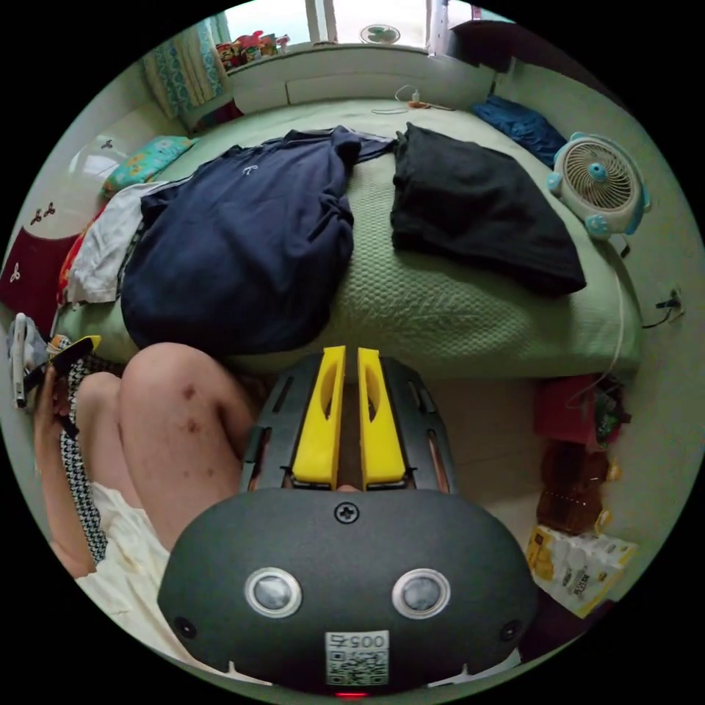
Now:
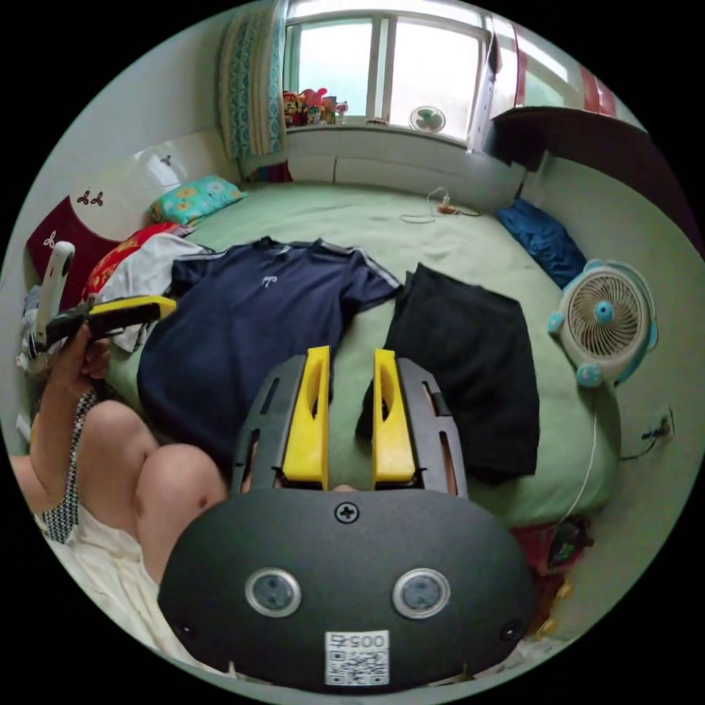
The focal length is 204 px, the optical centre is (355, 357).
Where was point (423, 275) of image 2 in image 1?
[415, 130]
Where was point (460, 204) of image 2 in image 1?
[430, 102]
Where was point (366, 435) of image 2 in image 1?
[406, 243]
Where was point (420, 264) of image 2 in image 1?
[410, 124]
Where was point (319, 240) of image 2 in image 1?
[293, 130]
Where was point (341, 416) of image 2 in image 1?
[369, 237]
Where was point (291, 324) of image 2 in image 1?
[286, 186]
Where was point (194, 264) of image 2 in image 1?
[163, 193]
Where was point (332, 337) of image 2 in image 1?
[335, 182]
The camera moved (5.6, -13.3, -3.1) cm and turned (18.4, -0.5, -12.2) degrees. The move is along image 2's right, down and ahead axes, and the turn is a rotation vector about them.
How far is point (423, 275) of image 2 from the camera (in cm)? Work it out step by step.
Match in image 1: (415, 130)
Lens distortion: too large to triangulate
Estimated depth ≈ 36.1 cm
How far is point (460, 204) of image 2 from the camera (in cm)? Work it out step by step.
Match in image 1: (430, 102)
Lens distortion: too large to triangulate
Estimated depth ≈ 95.1 cm
